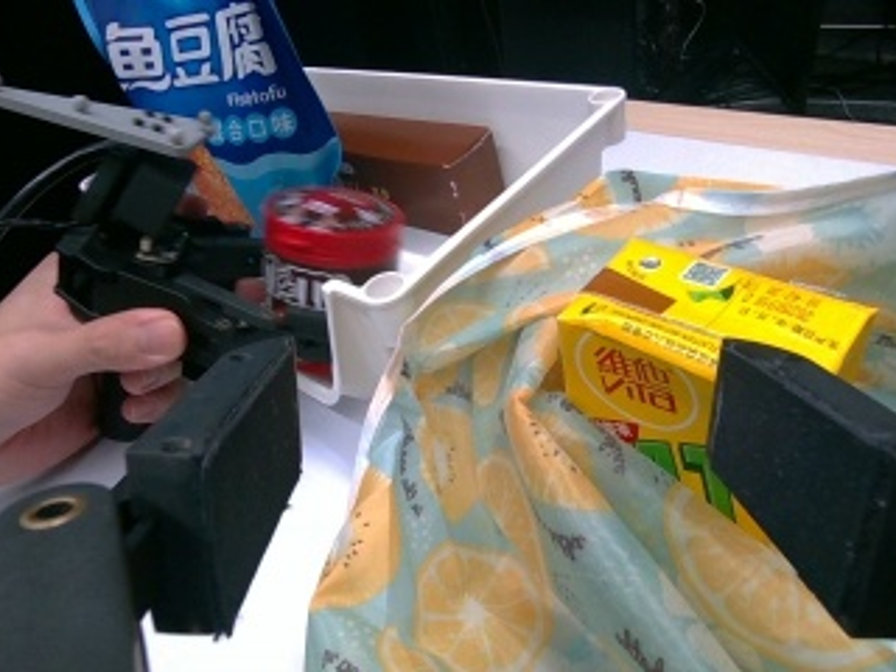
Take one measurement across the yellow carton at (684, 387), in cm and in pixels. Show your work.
Real size ≈ 5.5 cm
Edges: (648, 455), (745, 273)
Size in pixels = √((745 - 648)² + (455 - 273)²) = 206 px
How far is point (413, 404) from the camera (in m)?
0.219
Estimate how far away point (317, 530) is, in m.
0.254
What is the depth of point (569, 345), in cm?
16.3
